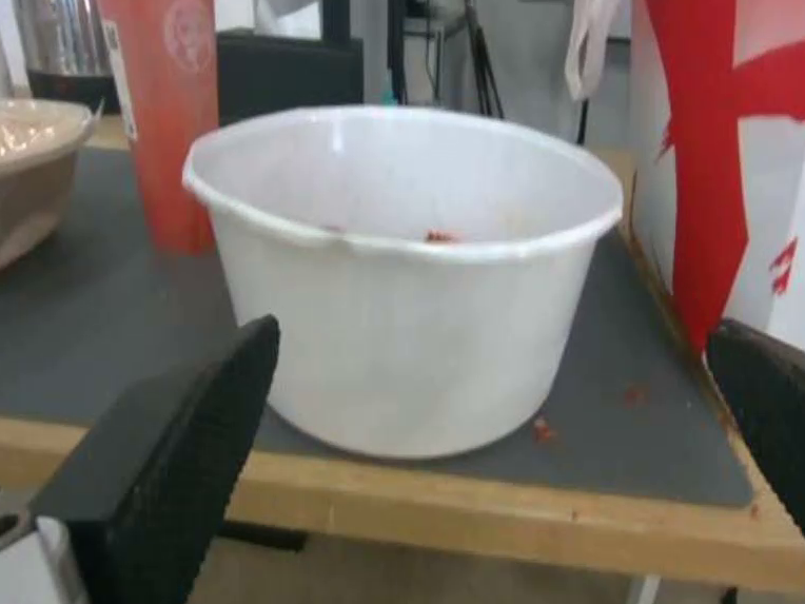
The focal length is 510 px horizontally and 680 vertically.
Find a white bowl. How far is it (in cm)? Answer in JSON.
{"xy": [421, 350], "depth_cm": 21.2}
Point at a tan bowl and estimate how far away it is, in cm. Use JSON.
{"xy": [6, 166], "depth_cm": 31.4}
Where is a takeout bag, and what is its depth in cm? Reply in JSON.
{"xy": [793, 108], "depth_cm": 24.5}
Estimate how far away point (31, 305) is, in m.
0.338
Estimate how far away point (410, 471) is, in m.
0.250
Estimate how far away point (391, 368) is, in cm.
21.7
